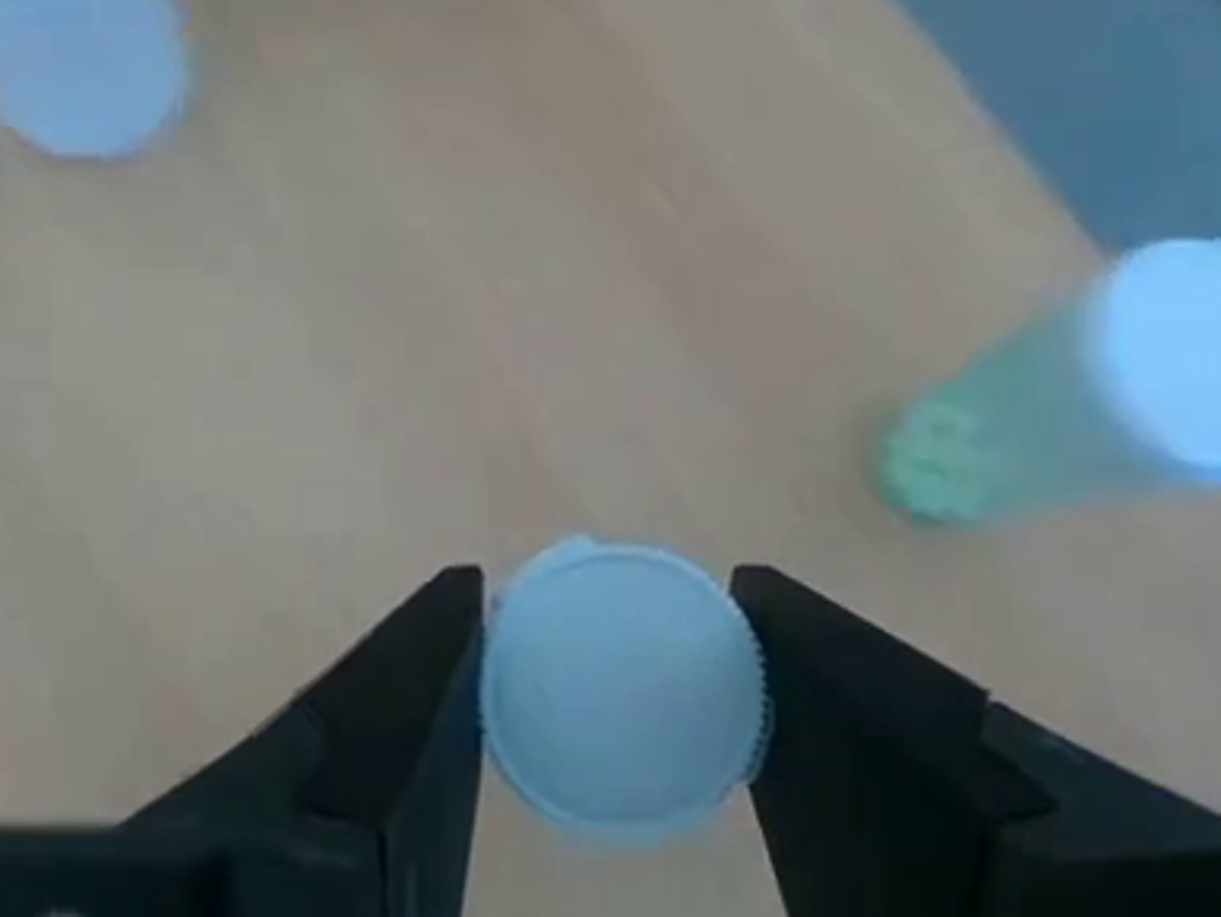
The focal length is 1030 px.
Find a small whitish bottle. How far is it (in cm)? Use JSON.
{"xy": [621, 687], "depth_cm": 9.0}
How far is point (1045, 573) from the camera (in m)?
0.167
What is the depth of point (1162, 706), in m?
0.163
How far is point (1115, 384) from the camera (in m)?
0.109
